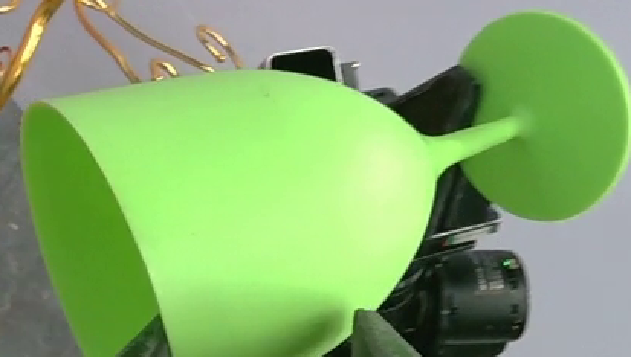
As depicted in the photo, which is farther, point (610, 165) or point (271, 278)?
point (610, 165)

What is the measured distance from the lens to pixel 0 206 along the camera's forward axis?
0.685 m

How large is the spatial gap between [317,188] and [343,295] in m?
0.025

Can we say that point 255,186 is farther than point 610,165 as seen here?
No

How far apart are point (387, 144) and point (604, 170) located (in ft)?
0.329

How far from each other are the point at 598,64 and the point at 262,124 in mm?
126

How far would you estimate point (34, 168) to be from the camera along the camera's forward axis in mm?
169

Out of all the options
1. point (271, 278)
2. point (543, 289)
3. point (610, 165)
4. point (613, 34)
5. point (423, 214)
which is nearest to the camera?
point (271, 278)

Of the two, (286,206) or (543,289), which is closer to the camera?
(286,206)

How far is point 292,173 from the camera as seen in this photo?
142 millimetres

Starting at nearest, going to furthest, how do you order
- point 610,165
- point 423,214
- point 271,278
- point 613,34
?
point 271,278 < point 423,214 < point 610,165 < point 613,34

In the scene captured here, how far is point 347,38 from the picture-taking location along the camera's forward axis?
0.755 metres

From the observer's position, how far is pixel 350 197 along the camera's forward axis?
5.82 inches

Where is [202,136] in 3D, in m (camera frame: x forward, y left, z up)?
(0.138, 0.024, 0.008)

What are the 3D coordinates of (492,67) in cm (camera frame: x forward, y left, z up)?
(24.3, -6.3, 3.9)

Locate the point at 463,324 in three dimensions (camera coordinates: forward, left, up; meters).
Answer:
(0.383, -0.086, -0.086)

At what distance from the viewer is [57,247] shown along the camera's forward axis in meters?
0.180

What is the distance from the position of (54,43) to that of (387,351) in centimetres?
81.1

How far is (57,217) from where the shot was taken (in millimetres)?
177

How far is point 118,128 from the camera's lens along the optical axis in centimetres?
13.4

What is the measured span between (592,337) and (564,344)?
0.032 meters

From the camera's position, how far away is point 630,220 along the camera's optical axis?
0.741 m

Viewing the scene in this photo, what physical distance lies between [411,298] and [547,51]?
18.9 centimetres
